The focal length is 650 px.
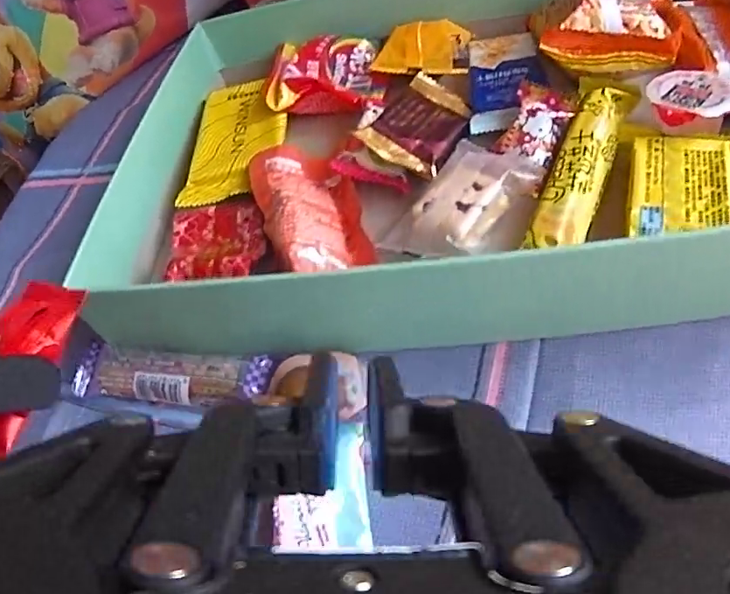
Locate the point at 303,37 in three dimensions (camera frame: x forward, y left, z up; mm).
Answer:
(421, 42, 178)

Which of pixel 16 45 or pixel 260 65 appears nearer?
pixel 260 65

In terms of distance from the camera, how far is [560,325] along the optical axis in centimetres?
26.2

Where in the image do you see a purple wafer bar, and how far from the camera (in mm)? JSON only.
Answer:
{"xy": [163, 375], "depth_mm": 298}

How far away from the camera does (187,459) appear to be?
0.259 ft

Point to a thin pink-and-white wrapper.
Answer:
(342, 502)

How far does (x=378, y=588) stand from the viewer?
5.7cm

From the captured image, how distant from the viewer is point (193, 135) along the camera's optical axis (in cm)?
41.3

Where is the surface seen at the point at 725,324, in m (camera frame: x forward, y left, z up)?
(0.247, -0.153, -0.016)

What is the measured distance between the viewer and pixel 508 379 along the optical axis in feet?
0.87

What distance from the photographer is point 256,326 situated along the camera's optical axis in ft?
0.92

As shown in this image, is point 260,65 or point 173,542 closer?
point 173,542

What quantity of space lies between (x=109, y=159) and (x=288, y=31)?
6.48 inches

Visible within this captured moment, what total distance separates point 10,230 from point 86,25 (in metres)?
0.19

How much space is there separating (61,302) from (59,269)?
19.8 cm

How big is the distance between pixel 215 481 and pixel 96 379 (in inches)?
10.65

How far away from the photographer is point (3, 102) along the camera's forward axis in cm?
52.4

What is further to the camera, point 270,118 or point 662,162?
point 270,118

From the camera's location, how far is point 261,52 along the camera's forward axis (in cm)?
43.5
